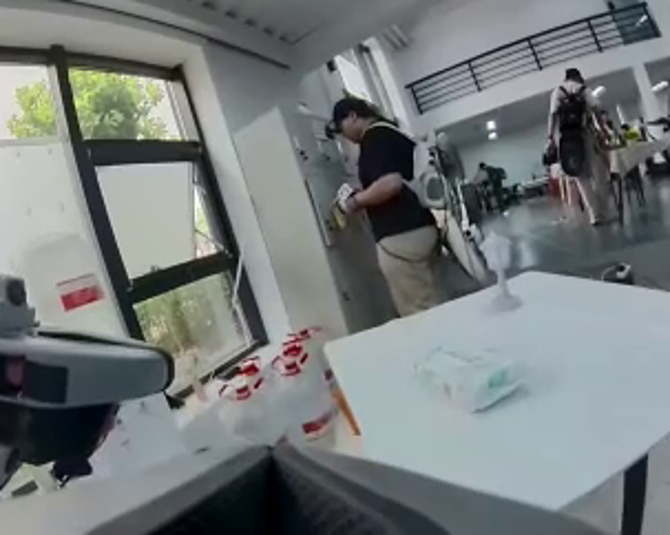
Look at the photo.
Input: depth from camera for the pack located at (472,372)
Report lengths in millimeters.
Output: That's 495 mm.
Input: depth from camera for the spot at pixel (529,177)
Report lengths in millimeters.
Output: That's 7215 mm.
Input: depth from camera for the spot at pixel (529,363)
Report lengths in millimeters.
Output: That's 547 mm.
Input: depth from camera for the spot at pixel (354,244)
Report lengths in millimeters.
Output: That's 2301 mm.
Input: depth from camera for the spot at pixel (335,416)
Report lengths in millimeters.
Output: That's 1553 mm.
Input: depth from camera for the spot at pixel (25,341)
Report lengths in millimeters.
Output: That's 128 mm.
